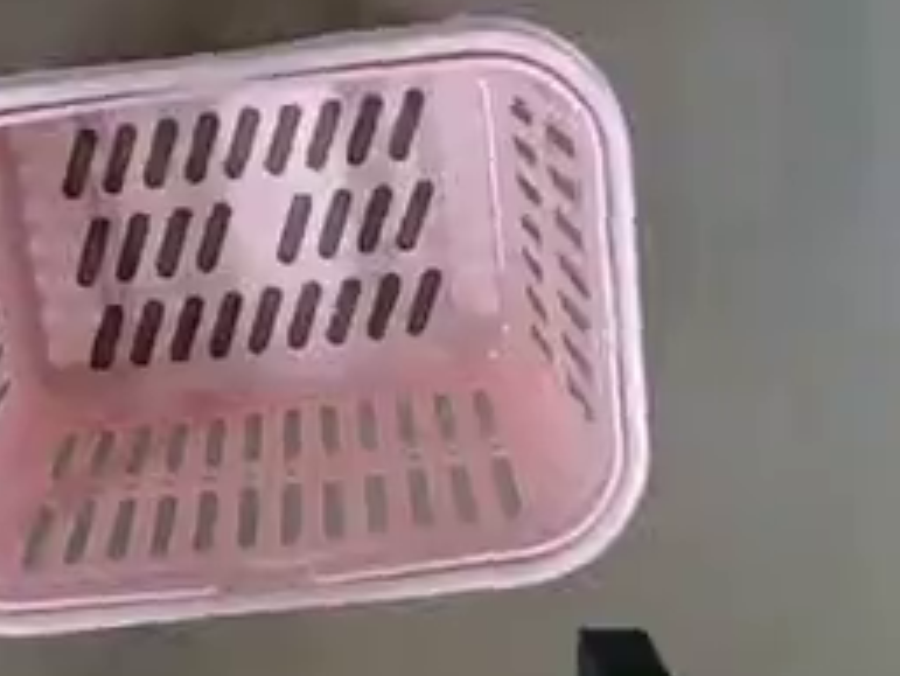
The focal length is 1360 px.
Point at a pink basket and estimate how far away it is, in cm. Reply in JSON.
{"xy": [274, 327], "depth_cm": 62.3}
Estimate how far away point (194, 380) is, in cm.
62.9
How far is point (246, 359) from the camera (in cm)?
62.7
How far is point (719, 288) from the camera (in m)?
0.611
